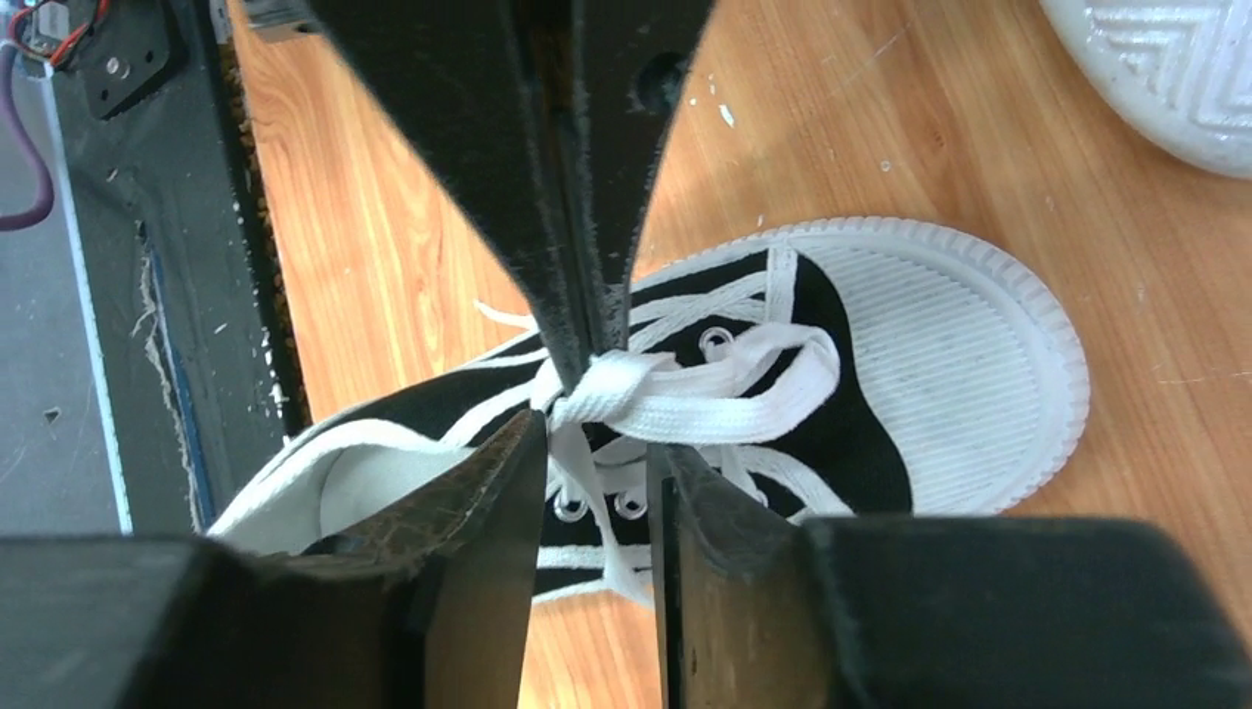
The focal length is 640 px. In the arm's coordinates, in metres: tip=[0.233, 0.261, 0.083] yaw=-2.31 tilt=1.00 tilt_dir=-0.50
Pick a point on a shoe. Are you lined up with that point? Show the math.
Shoe: pixel (854, 355)
Going straight down, the gripper lands at: (594, 427)
Offset right in the image ≈ 0.057 m
Offset up in the image ≈ 0.017 m
Image right, in the arm's axes = (cos(yaw), sin(yaw)) = (cos(-2.31), sin(-2.31)) = (-0.674, -0.739)
Image up, in the arm's axes = (-sin(yaw), cos(yaw)) = (0.739, -0.674)
Move = offset right × image right + offset up × image up = 0.057 × (-0.674, -0.739) + 0.017 × (0.739, -0.674) = (-0.026, -0.054) m
Goal = tip + move = (0.233, 0.261) + (-0.026, -0.054) = (0.207, 0.207) m
Distance to move = √((-0.026)² + (-0.054)²) = 0.060 m
Lined up (within 0.02 m)? 0.060 ≥ 0.02, so no
